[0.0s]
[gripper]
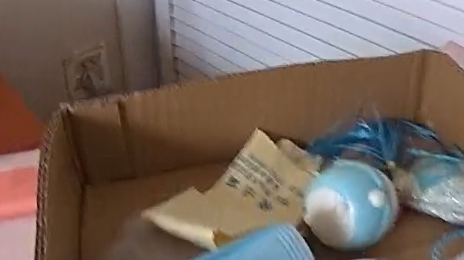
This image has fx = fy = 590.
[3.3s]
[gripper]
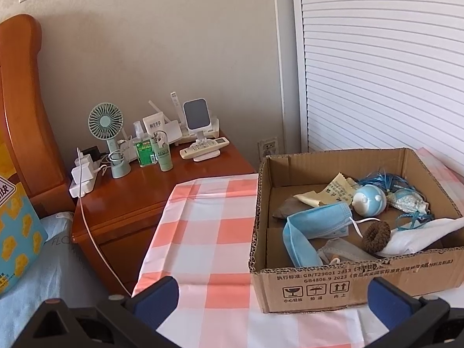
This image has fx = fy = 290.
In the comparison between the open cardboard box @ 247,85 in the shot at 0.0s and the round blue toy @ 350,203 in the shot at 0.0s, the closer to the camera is the round blue toy.
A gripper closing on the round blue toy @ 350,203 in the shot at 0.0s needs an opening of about 48 mm.
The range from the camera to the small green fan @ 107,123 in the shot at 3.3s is 665 mm.
